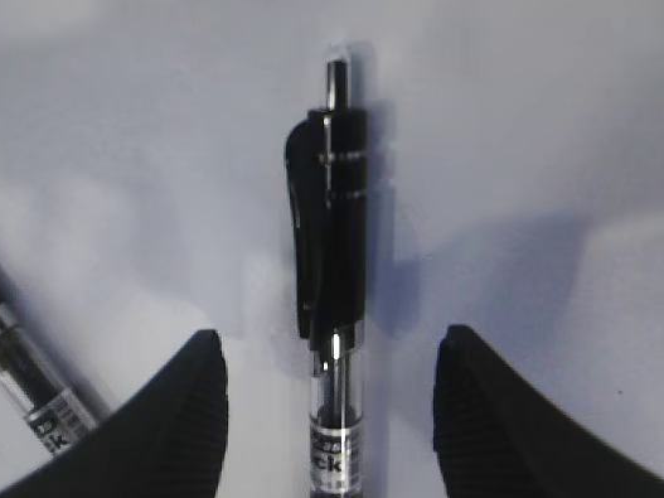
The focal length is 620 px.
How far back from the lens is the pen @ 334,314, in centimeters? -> 12.5 centimeters
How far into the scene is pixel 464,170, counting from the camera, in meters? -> 0.123 meters
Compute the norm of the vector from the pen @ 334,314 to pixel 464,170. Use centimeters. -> 3.9 centimeters
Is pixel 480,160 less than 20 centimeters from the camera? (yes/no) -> yes
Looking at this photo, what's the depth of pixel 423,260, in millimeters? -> 129 millimeters
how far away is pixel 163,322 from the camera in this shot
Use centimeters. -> 14.0 centimeters
